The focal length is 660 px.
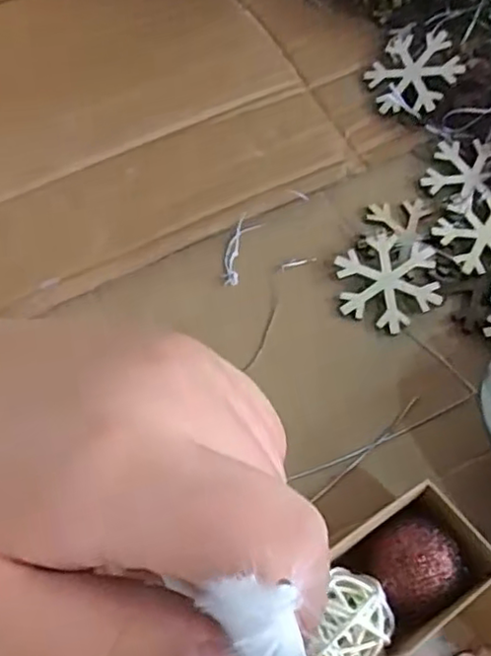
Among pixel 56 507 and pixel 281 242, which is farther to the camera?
pixel 281 242

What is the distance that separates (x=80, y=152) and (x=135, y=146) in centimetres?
3.1

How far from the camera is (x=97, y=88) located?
1.275ft

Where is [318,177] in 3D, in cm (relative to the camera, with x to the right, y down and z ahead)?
(4.2, -8.6, 38.4)

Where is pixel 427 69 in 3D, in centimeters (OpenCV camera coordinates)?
(10.7, -15.2, 39.8)

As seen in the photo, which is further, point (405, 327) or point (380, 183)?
point (380, 183)

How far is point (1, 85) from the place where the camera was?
379 millimetres

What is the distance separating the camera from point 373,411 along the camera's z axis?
12.69 inches

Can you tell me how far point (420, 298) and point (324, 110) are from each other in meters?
0.137

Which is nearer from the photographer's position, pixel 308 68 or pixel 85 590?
pixel 85 590

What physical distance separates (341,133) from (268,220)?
7.6cm

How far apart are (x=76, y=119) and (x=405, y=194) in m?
0.193

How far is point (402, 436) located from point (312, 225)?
5.08 inches

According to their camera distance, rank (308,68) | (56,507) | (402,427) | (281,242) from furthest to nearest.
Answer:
(308,68), (281,242), (402,427), (56,507)

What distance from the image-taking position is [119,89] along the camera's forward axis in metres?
0.391

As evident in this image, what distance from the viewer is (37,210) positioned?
36.2 centimetres

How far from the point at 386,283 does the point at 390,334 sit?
0.028 metres

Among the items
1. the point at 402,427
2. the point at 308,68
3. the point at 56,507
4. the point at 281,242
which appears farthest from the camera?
the point at 308,68

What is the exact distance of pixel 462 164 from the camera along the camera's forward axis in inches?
15.26

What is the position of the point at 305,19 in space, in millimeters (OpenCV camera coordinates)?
(38, -198, 435)

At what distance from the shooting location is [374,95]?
40.8cm

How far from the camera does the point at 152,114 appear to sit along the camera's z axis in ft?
1.277

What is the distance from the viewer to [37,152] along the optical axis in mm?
370
